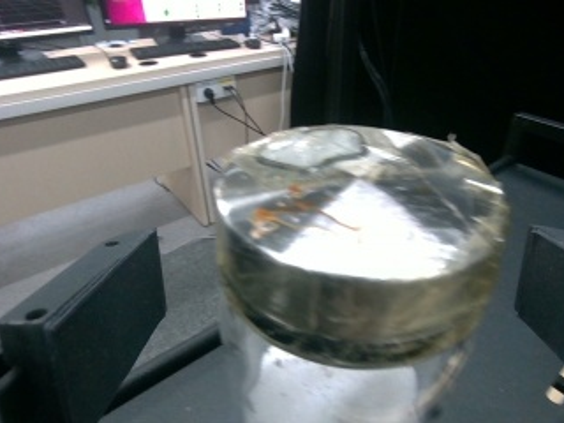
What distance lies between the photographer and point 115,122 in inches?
55.82

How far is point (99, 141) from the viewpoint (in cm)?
142.0

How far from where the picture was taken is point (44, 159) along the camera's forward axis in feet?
4.405

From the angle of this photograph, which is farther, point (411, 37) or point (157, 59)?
point (157, 59)

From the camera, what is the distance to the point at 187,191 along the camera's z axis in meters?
1.819

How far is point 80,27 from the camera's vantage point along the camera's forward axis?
1.560 meters

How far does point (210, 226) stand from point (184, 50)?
29.98 inches

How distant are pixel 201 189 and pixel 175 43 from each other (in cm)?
63.5

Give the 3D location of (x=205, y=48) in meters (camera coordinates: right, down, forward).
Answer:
(-0.318, -0.681, 1.623)

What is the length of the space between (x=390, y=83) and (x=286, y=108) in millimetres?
639

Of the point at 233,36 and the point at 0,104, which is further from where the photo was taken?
the point at 233,36

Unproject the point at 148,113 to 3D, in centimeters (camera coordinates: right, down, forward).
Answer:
(-49.5, -36.5, 146.5)

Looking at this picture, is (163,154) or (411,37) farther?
(163,154)

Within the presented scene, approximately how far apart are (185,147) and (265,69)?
0.465 m

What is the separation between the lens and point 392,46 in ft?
3.686

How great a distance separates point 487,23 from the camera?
0.846m

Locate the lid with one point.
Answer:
[358, 238]

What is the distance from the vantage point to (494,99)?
35.53 inches
